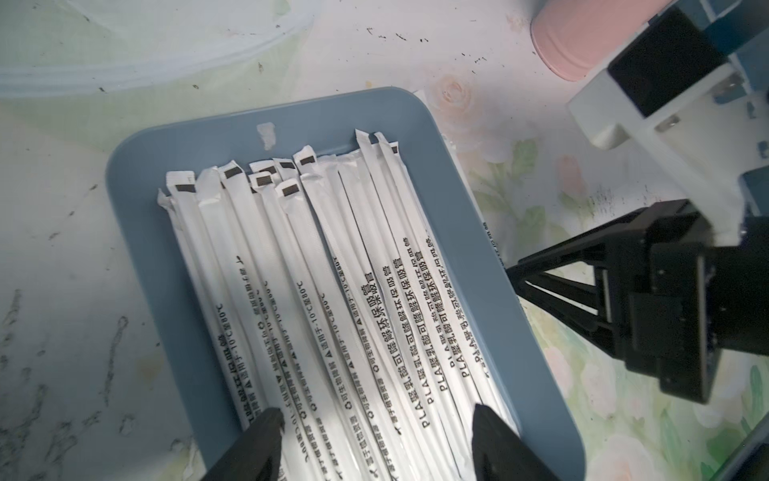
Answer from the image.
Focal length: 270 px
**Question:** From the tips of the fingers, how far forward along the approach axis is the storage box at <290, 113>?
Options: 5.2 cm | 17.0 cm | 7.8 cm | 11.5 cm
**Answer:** 11.5 cm

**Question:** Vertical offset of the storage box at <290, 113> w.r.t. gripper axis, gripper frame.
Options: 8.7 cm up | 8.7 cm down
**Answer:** 8.7 cm up

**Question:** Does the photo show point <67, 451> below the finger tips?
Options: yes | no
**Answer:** yes

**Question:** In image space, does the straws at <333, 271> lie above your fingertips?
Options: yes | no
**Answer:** yes

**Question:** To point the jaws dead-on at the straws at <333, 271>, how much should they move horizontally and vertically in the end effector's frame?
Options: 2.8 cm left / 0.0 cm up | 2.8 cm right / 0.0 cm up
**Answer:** 2.8 cm left / 0.0 cm up

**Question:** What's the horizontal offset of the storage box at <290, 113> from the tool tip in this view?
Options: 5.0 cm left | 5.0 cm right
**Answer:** 5.0 cm left

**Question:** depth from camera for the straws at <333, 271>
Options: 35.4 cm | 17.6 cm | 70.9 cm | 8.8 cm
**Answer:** 17.6 cm

